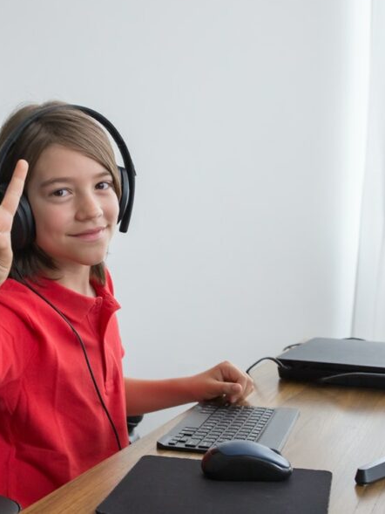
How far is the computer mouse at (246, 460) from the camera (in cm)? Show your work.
Edges: (200, 466), (292, 467)
Real size ≈ 9.5 cm
Size in the image = √((292 − 200)² + (467 − 466)²) = 92 px
Focal length ≈ 820 px
Depth = focal length × real size / size in the image = 820 × 9.5 / 92 = 84.7 cm
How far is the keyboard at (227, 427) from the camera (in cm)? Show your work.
Edges: (161, 437), (287, 437)
Real size ≈ 16.9 cm
Size in the image = 287 − 161 = 126 px
Depth = focal length × real size / size in the image = 820 × 16.9 / 126 = 110.0 cm
